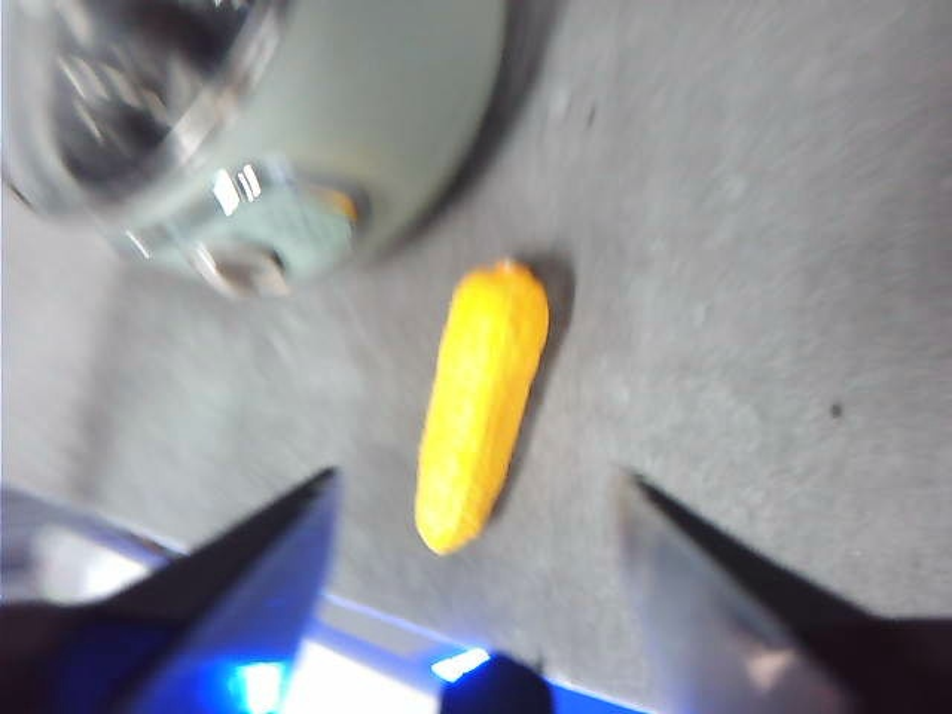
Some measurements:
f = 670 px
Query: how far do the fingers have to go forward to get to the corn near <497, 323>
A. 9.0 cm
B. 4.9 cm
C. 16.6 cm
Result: C. 16.6 cm
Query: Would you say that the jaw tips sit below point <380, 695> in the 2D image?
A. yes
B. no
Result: B. no
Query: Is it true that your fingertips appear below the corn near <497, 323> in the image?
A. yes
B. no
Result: A. yes
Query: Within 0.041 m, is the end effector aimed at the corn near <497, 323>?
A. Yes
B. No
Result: A. Yes
